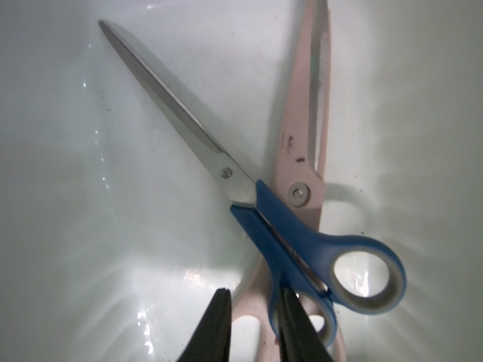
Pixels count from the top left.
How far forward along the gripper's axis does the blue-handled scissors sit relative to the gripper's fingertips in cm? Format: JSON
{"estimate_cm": 1.0}
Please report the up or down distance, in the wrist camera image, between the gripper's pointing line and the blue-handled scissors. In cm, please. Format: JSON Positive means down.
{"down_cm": -3.5}
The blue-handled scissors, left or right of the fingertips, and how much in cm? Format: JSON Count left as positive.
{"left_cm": -0.5}
